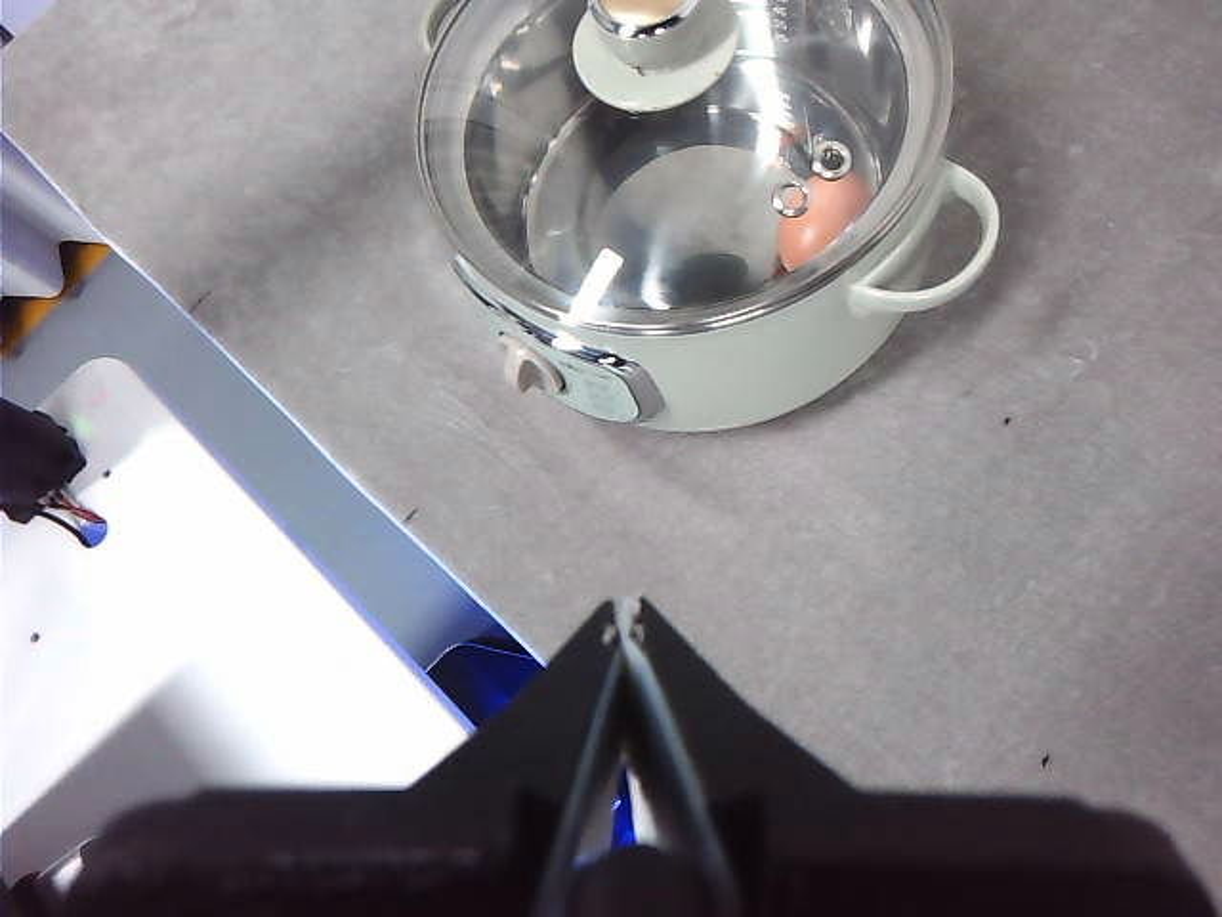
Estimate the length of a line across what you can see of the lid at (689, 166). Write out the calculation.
True size ≈ 23.4 cm
Endpoints: (422, 166), (932, 166)
Size in the image = 932 - 422 = 510 px
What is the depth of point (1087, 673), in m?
0.404
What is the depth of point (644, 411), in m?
0.428
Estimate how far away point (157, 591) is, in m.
0.536
